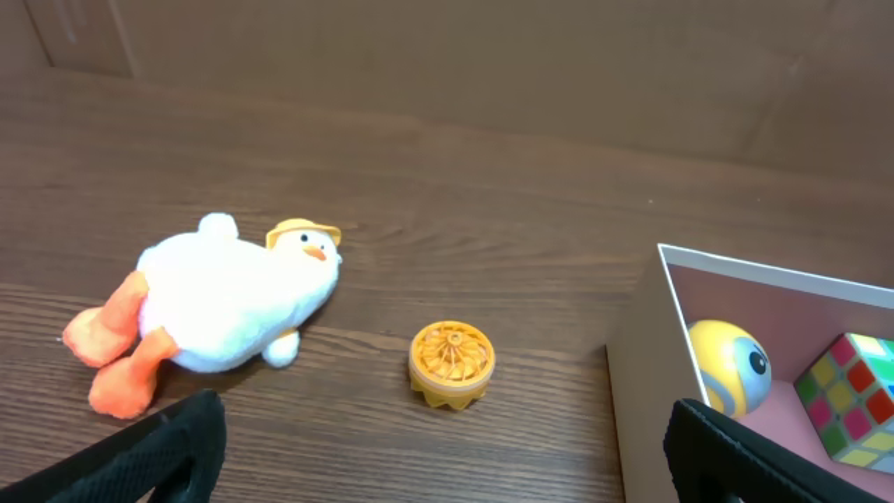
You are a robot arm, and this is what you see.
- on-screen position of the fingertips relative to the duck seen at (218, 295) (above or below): below
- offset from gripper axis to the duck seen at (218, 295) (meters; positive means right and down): [-0.120, 0.052]
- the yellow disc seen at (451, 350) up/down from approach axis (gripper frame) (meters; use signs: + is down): 0.102
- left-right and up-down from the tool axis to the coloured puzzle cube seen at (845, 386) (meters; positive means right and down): [0.240, 0.119]
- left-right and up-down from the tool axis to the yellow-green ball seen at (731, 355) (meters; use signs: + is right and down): [0.160, 0.091]
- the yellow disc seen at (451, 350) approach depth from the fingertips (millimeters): 151
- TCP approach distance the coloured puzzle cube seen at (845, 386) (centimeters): 13.7
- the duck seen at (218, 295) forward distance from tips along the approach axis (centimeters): 13.1
